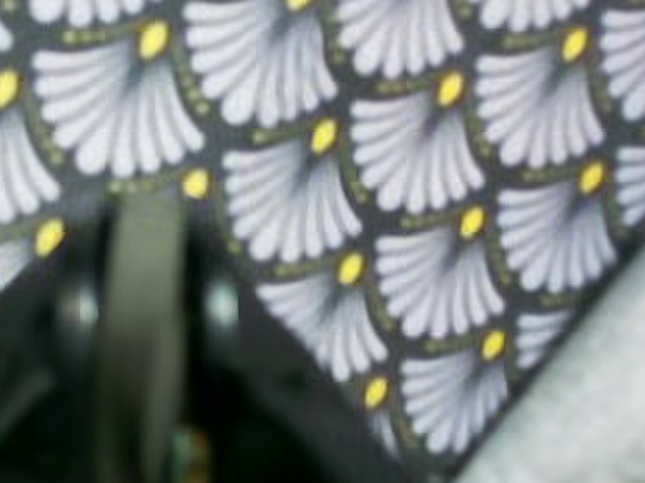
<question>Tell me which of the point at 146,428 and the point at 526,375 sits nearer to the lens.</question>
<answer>point at 146,428</answer>
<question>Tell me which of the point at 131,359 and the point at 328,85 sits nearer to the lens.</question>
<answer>point at 131,359</answer>
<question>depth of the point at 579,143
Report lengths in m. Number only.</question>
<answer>0.194</answer>
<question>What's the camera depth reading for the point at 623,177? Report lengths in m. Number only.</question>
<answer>0.200</answer>
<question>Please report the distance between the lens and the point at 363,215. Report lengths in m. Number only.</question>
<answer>0.176</answer>
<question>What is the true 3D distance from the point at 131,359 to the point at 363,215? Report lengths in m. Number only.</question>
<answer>0.086</answer>
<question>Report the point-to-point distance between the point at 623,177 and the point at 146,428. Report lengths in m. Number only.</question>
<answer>0.134</answer>
